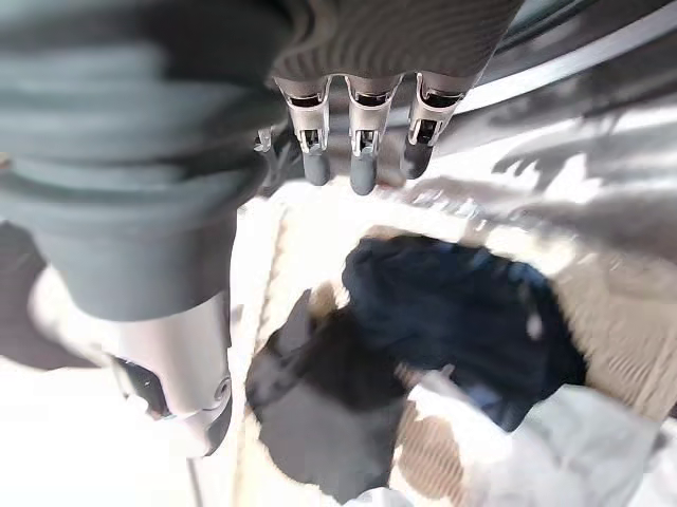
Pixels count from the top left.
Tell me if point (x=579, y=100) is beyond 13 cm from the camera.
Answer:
yes
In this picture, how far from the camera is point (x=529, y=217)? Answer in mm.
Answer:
The range from the camera to point (x=529, y=217) is 257 mm.
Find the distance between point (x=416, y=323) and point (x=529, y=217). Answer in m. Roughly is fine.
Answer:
Measured point to point, point (x=416, y=323) and point (x=529, y=217) are 0.12 m apart.
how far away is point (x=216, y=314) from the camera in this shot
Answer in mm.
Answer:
The z-distance from the camera to point (x=216, y=314) is 72 mm.
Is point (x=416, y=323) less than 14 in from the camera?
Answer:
yes
